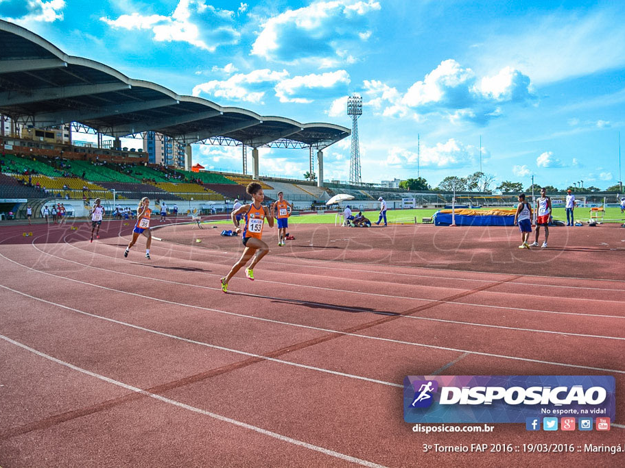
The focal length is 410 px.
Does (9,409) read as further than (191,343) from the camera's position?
No

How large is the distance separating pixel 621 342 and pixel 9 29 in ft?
140

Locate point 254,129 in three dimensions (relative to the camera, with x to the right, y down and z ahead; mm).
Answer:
(-11067, -19805, 76817)

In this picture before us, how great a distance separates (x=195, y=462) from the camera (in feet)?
9.40

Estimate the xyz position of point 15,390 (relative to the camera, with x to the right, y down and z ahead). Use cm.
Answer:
(-301, 158, 402)

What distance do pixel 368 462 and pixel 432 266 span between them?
1009 cm

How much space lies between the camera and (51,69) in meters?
41.1

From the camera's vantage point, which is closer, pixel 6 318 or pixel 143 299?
pixel 6 318

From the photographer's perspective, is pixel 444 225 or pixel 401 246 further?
pixel 444 225

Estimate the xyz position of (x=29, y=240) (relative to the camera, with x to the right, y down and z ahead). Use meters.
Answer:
(-15.71, 0.38, 22.08)

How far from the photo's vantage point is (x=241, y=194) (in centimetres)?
7548

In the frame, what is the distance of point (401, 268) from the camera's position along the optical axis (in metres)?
12.3

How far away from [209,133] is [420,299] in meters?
71.1

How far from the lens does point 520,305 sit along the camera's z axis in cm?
750

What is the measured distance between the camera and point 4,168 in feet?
153

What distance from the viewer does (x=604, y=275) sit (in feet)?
34.0

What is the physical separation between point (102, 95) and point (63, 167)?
13.1 m

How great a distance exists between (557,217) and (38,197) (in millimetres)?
51397

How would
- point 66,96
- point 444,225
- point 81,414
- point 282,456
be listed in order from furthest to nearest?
point 66,96 → point 444,225 → point 81,414 → point 282,456

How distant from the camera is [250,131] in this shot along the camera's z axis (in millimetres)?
77787

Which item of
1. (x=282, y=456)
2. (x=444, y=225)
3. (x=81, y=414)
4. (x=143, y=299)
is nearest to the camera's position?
(x=282, y=456)

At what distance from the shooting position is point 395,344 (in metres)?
5.41

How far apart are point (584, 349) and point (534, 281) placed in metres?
5.08
